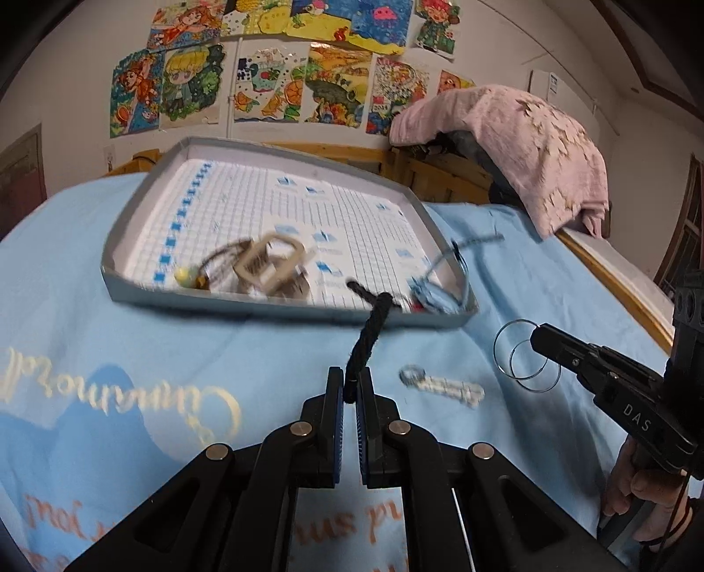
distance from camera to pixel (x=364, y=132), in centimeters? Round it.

about 97cm

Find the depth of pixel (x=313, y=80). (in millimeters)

about 766mm

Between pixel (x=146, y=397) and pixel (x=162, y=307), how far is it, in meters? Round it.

about 0.07m

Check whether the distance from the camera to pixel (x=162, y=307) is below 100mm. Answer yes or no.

no

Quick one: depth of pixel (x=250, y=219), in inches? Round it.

about 10in

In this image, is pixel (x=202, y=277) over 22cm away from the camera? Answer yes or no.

no

